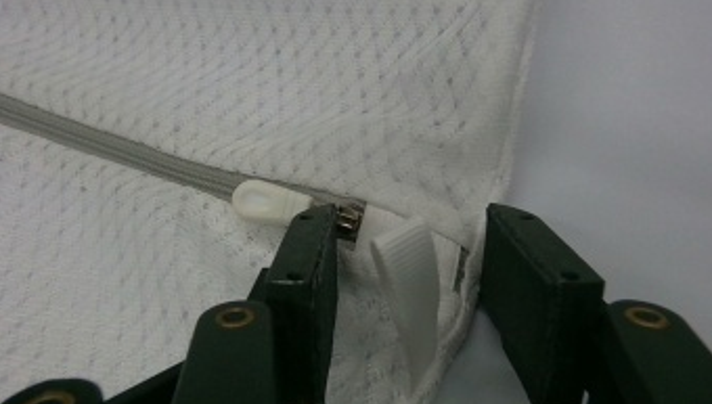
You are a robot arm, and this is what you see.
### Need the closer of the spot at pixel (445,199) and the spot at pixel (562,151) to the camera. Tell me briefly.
The spot at pixel (445,199) is the nearer one.

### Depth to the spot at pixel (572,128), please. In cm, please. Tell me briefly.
It's roughly 13.4 centimetres from the lens.

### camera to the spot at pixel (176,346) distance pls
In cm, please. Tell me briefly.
10.4 centimetres.

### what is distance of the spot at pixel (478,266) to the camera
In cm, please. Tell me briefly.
It's about 9.3 centimetres away.

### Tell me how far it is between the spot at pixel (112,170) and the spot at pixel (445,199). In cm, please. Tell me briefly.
approx 9.8 centimetres

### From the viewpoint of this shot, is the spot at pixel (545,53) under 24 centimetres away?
yes

